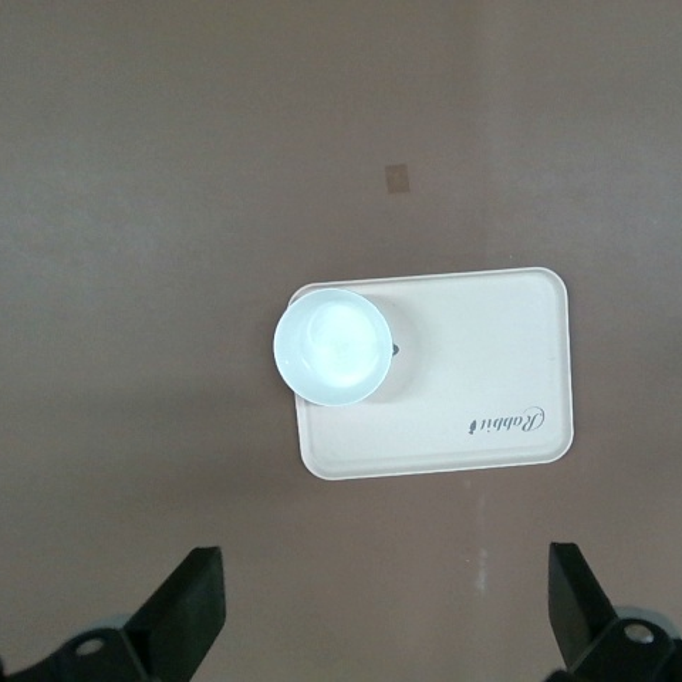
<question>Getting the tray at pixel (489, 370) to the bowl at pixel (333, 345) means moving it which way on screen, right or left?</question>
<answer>left</answer>
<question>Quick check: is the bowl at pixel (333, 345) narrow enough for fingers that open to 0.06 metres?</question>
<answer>No.</answer>
